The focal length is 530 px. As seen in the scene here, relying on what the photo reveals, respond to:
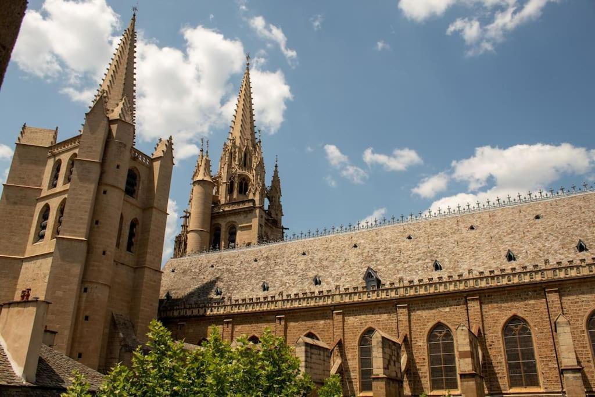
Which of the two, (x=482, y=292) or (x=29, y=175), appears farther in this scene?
(x=29, y=175)

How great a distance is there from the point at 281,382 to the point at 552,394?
1332 cm

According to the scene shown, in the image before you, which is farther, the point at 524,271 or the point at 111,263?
the point at 111,263

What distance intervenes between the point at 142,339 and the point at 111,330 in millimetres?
2120

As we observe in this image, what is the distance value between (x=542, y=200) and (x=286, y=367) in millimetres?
21916

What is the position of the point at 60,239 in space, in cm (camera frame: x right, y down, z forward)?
(-1357, 233, 3036)

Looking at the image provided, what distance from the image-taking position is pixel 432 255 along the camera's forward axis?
32.3 m

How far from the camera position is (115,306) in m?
32.5

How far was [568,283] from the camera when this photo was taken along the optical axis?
25.4 m

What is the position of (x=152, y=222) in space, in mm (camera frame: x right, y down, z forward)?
(-9839, 1617, 36031)

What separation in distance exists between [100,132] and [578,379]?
96.2 feet

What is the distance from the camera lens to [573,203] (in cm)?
3170

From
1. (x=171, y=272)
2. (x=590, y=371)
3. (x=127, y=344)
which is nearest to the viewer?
(x=590, y=371)

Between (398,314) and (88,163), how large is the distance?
809 inches

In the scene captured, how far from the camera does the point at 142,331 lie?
3309 cm

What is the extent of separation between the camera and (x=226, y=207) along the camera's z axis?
55.4m

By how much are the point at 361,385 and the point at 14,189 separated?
24727mm

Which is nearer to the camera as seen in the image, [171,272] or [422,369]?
[422,369]

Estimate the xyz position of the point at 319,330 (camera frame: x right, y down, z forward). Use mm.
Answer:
(1280, 7748, 31188)

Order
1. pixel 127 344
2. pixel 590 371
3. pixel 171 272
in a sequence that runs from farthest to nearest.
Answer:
pixel 171 272 > pixel 127 344 > pixel 590 371

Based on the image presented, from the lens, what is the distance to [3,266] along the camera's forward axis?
104ft

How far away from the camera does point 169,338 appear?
18.9 metres

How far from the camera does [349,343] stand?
29656mm
